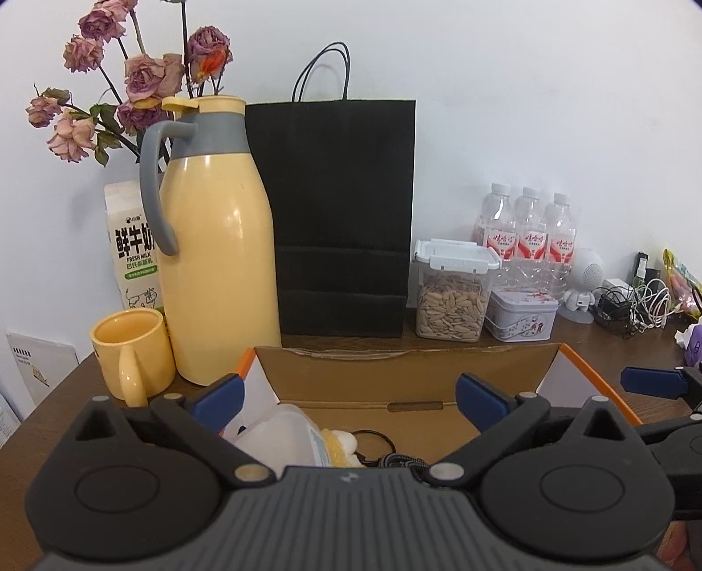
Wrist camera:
The spot at pixel (589, 313) appears at a camera distance of 53 centimeters.
The distance of the spot at pixel (328, 112) from the spot at pixel (609, 199) is about 57 centimeters.
Judging by eye, the spot at pixel (68, 333) is 63 centimeters from the camera.
The photo places the spot at pixel (330, 199) at a depth of 43 centimeters.
The real-world distance between the spot at pixel (68, 333) and the spot at pixel (484, 70) is approximately 110 centimeters.
In this image, the depth of the spot at pixel (609, 199) is roughly 51 centimeters.
Straight-line distance, the spot at pixel (567, 229) to the spot at pixel (330, 199): 41 centimeters.
